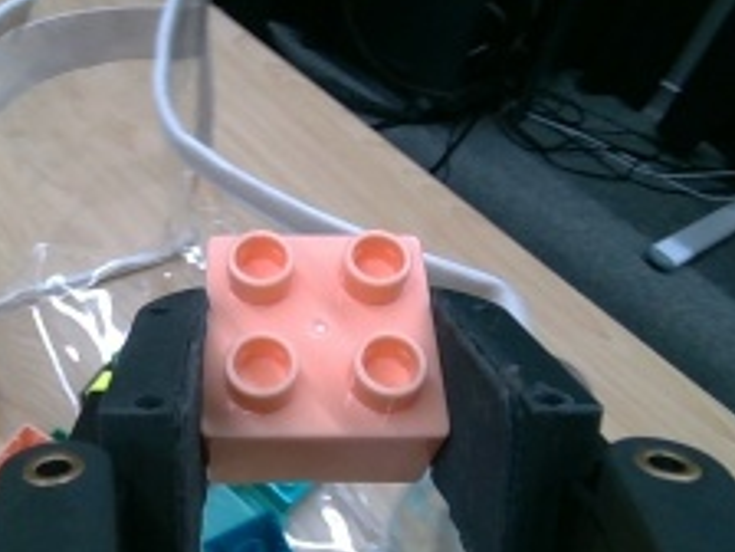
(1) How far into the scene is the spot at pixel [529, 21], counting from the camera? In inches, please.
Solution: 77.7 inches.
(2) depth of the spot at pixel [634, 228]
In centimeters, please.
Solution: 185.9 centimeters.
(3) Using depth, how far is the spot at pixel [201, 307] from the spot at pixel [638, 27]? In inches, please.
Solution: 92.4 inches.
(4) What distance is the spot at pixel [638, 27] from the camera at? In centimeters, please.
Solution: 219.2 centimeters.
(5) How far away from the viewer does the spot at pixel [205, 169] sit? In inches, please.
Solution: 7.1 inches.
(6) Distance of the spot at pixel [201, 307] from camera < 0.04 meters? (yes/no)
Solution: No.
